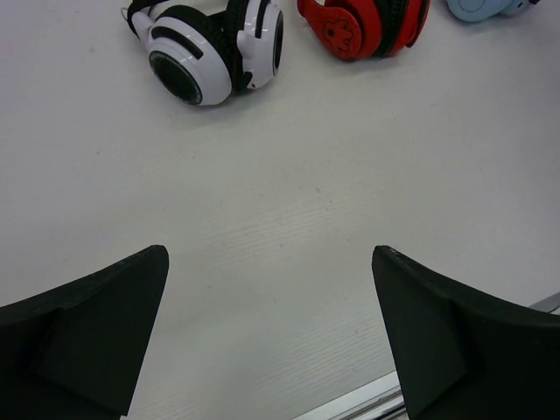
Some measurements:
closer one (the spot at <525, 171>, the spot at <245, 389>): spot at <245, 389>
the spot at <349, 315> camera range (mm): 359
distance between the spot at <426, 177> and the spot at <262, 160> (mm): 200
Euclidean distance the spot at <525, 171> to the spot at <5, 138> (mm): 613
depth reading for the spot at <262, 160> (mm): 390
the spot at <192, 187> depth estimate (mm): 371
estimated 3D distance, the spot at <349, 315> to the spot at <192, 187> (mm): 216
